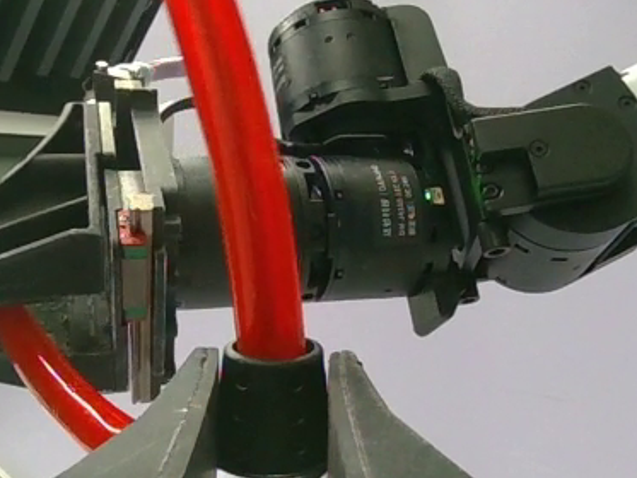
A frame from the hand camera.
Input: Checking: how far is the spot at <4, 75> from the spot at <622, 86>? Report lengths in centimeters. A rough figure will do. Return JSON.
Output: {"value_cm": 248}
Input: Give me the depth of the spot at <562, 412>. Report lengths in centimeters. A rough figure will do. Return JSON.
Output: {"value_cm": 66}
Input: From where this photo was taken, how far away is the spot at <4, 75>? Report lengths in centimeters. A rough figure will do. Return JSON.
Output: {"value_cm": 241}
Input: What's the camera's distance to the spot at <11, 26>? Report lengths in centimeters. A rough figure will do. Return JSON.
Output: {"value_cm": 233}
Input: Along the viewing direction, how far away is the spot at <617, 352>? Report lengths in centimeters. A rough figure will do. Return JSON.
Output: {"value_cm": 64}
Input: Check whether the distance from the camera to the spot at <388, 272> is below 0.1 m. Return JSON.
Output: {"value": false}
